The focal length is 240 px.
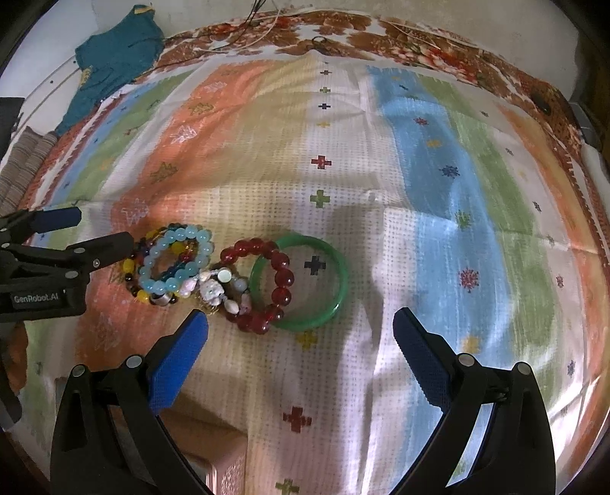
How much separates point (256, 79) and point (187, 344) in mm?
408

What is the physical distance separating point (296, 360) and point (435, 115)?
369mm

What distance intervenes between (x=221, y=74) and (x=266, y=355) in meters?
0.48

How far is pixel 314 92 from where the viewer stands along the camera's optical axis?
0.951 feet

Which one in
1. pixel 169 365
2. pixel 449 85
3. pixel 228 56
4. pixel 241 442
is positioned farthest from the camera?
pixel 228 56

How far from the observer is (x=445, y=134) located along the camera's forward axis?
0.25 meters

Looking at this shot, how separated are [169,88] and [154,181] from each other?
0.973 feet

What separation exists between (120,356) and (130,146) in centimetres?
30.1

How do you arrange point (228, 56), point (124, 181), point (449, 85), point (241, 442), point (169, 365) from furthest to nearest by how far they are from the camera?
point (228, 56) > point (449, 85) > point (124, 181) > point (241, 442) > point (169, 365)

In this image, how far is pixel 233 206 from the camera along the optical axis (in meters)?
0.20

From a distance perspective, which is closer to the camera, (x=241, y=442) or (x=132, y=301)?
(x=241, y=442)

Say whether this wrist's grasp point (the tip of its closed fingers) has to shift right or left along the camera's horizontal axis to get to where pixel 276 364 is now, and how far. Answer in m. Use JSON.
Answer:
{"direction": "left", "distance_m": 0.020}

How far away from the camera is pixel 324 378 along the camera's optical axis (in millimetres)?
139

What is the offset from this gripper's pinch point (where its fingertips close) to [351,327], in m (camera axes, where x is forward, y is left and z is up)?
(0.026, -0.032, -0.018)

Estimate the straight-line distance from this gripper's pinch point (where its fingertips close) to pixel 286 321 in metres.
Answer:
0.04

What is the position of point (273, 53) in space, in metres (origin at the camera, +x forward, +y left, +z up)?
(0.392, 0.070, 0.448)

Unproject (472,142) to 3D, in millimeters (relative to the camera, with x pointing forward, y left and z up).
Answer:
(254, -250, 159)

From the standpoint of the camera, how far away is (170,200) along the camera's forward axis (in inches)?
7.86

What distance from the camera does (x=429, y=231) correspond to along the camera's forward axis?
0.599ft

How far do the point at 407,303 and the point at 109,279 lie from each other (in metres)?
0.27

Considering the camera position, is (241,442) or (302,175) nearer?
(241,442)

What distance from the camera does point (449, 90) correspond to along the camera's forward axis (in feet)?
1.08

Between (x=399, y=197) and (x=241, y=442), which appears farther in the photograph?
(x=399, y=197)

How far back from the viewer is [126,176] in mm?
236

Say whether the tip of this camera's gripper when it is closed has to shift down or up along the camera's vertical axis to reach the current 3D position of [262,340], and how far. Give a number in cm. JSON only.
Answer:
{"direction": "down", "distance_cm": 2.9}

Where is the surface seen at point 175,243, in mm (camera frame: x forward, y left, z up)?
(190, 116, 5)

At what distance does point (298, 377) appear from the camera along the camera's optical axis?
5.57 inches
